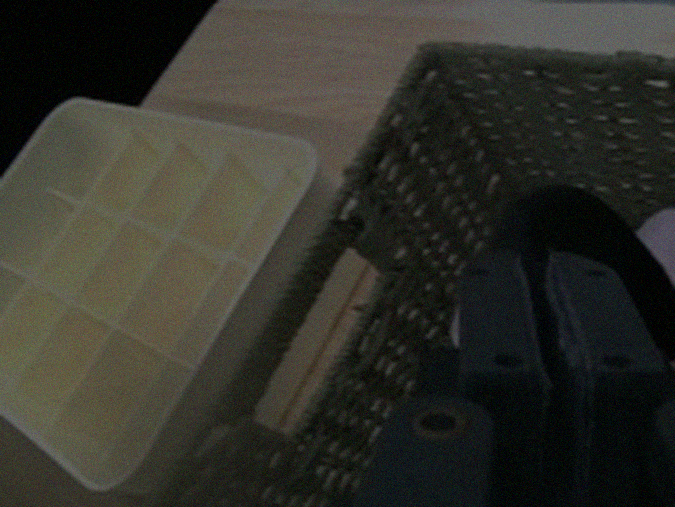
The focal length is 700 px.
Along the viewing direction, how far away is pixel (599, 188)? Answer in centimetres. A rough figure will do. 32
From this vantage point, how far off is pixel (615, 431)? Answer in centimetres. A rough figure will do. 7
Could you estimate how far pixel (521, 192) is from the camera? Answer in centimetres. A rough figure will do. 36
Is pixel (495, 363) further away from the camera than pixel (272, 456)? Nope.
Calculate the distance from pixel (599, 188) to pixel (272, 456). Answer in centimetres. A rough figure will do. 19
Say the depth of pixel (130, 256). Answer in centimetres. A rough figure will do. 49
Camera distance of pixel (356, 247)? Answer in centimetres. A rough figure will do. 29
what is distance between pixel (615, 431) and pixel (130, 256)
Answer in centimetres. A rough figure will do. 45
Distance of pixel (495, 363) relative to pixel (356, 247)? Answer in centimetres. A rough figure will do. 21
